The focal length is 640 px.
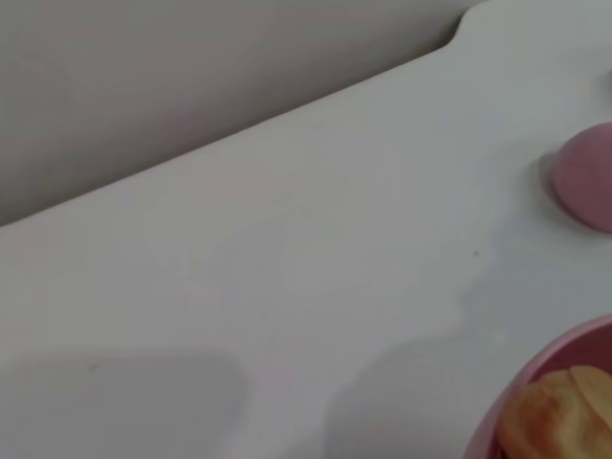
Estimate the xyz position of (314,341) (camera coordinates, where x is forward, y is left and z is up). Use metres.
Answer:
(0.295, -0.004, -0.052)

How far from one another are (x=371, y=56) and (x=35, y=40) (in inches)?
9.20

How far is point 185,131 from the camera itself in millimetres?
370

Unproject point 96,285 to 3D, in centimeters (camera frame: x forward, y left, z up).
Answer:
(29.4, 9.6, -2.6)

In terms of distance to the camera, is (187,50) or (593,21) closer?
(187,50)

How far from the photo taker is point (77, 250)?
0.303 m

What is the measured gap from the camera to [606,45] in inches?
18.55

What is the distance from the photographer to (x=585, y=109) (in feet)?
1.394

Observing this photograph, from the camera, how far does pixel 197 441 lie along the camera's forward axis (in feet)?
0.855

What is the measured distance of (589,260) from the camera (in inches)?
13.80

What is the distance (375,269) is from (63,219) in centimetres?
15.6

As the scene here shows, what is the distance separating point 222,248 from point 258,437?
9.5cm

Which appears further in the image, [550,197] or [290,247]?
[550,197]

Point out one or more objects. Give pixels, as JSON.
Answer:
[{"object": "bread", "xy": [567, 431]}]

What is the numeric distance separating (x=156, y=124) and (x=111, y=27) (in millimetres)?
73

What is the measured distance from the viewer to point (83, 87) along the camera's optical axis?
30.0cm

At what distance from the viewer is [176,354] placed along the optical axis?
281 mm
